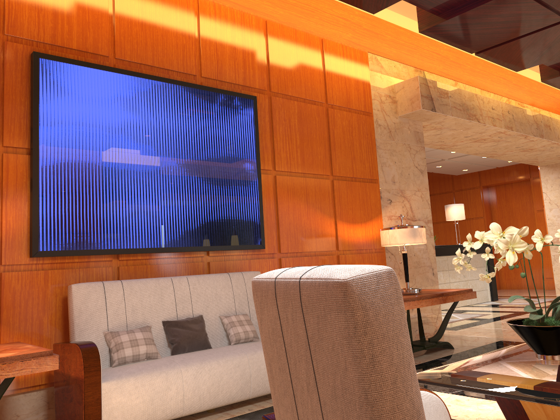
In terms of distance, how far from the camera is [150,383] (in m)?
3.30

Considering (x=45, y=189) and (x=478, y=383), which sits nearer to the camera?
(x=478, y=383)

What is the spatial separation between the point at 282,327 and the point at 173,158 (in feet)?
10.9

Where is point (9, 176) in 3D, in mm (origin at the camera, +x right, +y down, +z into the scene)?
(-1830, -227, 3598)

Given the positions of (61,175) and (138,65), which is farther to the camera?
(138,65)

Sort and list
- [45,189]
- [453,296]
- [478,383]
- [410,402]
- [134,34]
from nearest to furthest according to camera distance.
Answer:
[410,402]
[478,383]
[45,189]
[134,34]
[453,296]

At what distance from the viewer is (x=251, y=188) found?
486 cm

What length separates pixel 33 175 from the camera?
12.0 ft

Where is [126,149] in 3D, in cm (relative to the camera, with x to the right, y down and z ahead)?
(-119, -47, 411)

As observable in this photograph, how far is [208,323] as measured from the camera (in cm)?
409

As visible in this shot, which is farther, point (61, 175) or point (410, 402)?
point (61, 175)

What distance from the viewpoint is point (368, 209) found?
5960 mm

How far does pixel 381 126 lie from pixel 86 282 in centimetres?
402

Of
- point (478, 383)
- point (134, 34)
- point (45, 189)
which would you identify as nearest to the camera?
point (478, 383)

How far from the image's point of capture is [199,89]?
4.61 meters

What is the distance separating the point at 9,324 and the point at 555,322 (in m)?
3.20

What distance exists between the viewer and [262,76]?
517 centimetres

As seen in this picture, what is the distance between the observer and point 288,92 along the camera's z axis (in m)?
5.37

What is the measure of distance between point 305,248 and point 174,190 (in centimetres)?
155

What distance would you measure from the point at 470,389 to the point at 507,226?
12.7m

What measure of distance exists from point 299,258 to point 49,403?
8.12ft

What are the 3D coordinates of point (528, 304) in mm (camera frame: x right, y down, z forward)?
(4463, 1697, 9544)

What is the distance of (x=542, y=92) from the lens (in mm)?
9583
